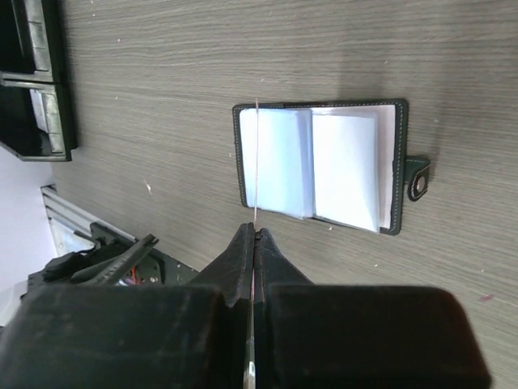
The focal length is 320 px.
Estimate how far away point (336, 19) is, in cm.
22.9
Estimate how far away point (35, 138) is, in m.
0.538
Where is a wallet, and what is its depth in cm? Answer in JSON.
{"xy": [326, 161], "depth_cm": 25.9}
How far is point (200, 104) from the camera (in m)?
0.333
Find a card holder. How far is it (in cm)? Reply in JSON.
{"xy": [410, 170], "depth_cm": 23.0}
